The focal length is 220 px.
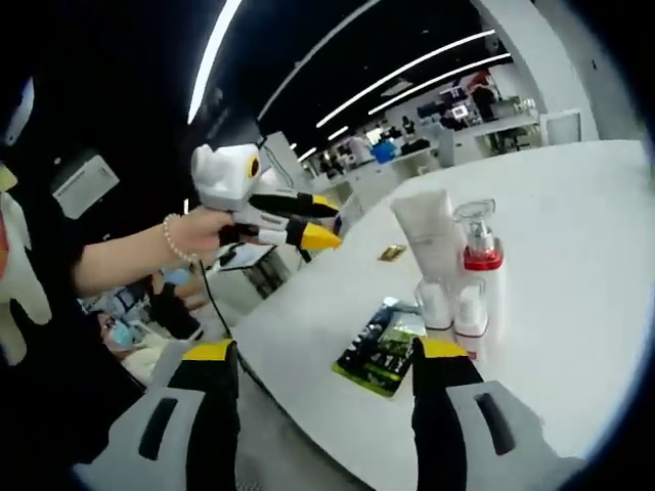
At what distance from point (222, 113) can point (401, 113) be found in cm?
524.5

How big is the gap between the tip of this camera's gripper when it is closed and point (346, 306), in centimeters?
30.8

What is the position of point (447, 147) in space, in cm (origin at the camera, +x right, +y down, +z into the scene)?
(120.8, -96.7, 171.1)

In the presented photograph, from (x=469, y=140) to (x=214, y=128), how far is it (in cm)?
222.2

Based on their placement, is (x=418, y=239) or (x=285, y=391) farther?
(x=285, y=391)

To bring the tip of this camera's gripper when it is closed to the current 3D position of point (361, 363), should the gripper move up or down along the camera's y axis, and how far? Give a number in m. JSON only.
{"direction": "down", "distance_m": 0.109}

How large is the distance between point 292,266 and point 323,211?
195.8 cm

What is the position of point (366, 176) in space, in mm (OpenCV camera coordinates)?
(588, -967, 2839)

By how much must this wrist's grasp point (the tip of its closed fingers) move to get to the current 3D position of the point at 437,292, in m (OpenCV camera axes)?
(0.083, -0.017, 0.033)

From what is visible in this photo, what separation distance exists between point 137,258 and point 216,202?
152 millimetres

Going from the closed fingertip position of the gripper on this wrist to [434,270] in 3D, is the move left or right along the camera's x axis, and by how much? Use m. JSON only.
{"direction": "right", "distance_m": 0.099}

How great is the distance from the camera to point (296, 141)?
5.126 metres

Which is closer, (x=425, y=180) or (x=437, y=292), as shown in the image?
(x=437, y=292)

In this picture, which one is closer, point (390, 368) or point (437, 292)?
point (437, 292)

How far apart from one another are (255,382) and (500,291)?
409mm

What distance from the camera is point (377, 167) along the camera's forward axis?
112.87 inches

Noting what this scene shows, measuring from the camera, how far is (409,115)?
4.297m

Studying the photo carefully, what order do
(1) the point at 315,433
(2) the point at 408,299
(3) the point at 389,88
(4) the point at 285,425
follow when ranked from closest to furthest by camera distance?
(1) the point at 315,433 → (4) the point at 285,425 → (2) the point at 408,299 → (3) the point at 389,88

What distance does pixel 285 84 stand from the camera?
272.8cm

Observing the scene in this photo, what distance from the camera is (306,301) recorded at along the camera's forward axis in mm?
530

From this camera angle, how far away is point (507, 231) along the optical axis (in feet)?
1.053

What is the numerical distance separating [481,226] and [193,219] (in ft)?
1.055

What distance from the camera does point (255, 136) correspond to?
60.2 cm

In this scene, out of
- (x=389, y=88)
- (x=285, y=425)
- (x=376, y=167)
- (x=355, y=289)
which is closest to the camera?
(x=285, y=425)

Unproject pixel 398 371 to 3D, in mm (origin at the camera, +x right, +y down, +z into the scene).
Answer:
(93, 156, 226)

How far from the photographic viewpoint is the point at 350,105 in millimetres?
4628

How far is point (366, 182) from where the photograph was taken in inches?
113.18
